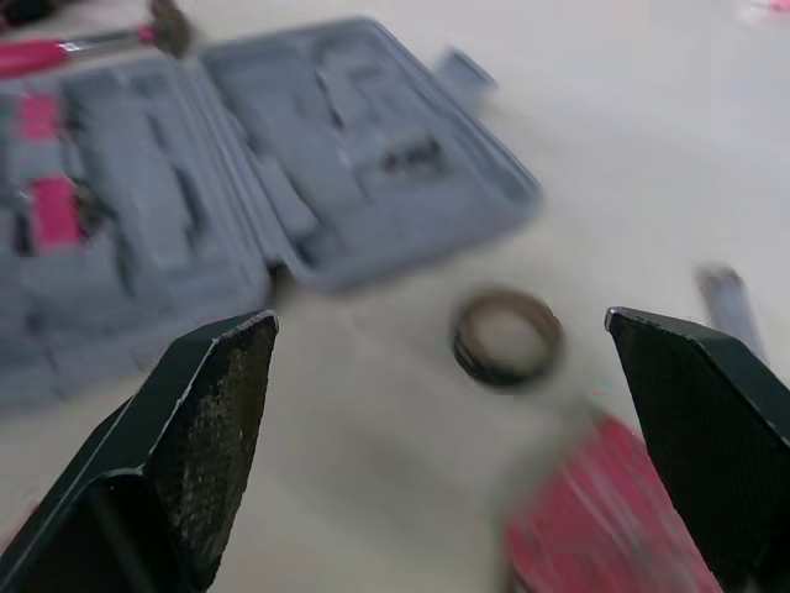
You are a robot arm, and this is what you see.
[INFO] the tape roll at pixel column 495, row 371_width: 46 millimetres
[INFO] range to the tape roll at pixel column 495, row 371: 191 millimetres
